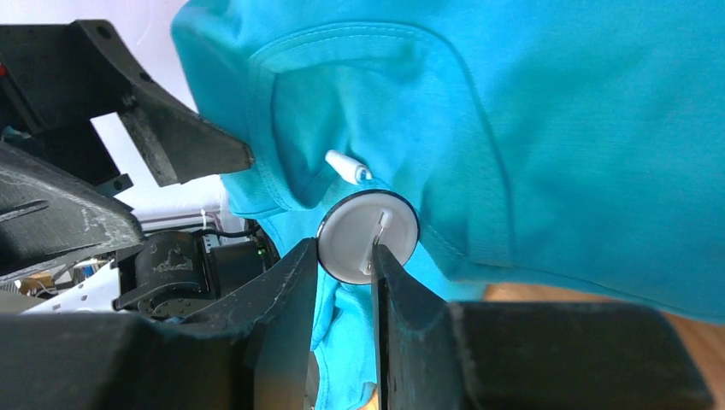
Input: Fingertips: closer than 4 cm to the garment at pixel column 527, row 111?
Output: no
